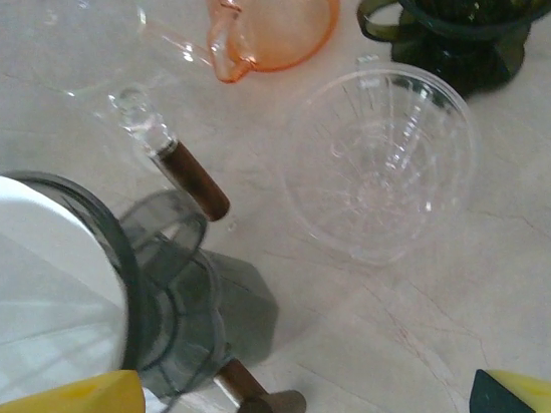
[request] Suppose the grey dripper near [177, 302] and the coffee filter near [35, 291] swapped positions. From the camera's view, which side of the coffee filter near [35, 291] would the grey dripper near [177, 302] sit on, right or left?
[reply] left
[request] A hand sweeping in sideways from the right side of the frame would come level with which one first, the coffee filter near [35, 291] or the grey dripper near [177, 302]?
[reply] the grey dripper
